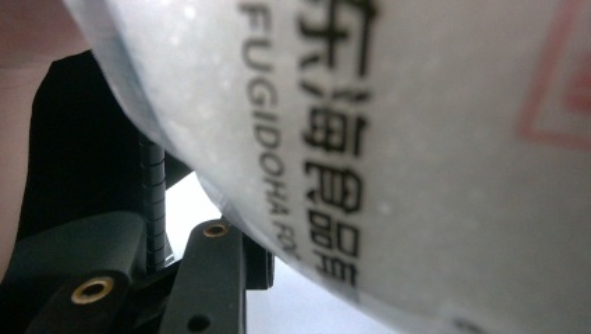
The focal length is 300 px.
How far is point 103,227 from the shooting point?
0.207m

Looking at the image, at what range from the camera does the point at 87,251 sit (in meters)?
0.191

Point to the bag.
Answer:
[389,139]

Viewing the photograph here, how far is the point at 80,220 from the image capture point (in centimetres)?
21.5

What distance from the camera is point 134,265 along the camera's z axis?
18.4 centimetres

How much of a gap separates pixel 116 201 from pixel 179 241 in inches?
3.63

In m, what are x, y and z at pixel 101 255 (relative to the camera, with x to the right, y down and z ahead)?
(-0.121, 0.055, 0.187)

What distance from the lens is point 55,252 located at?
0.193m

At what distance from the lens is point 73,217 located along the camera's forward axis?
0.704 feet

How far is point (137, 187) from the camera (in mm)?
220

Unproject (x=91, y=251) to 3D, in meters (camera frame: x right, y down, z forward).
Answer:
(-0.129, 0.054, 0.191)

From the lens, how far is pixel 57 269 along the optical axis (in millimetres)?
181
